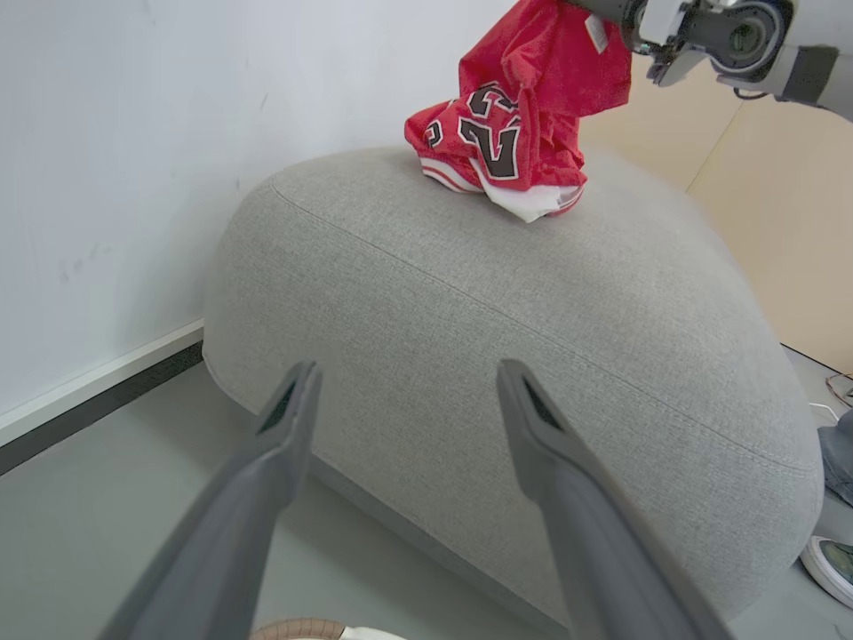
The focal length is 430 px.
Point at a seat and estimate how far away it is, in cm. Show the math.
Position in the image: (540, 356)
Edge pixels: (270, 178), (803, 544)
Apparent size = √((803 − 270)² + (544 − 178)²) = 647 px
Physical size ≈ 51.2 cm
Distance from the camera = focal length × physical size ÷ apparent size = 430 × 51.2 ÷ 647 = 34.0 cm
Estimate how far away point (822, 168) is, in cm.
116.3
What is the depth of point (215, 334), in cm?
43.8
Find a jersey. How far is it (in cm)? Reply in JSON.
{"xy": [512, 133], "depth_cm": 36.1}
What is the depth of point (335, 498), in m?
0.524
